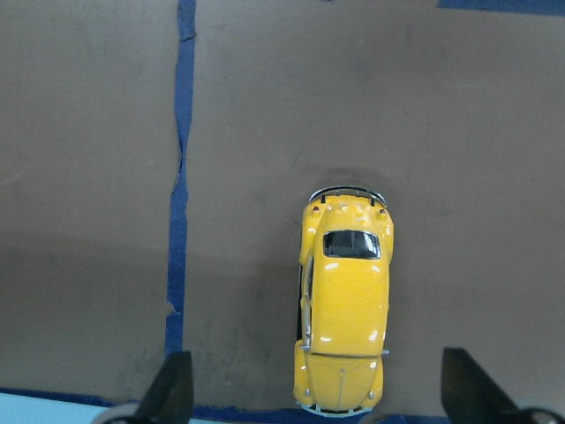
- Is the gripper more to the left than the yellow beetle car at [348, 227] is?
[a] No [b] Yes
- [b] Yes
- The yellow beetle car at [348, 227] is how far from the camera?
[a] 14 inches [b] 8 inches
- [b] 8 inches
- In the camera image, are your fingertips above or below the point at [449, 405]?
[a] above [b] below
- [a] above
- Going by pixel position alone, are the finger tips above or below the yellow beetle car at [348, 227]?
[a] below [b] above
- [a] below
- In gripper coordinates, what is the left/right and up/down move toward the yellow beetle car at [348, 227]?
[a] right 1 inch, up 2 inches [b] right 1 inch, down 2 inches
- [a] right 1 inch, up 2 inches
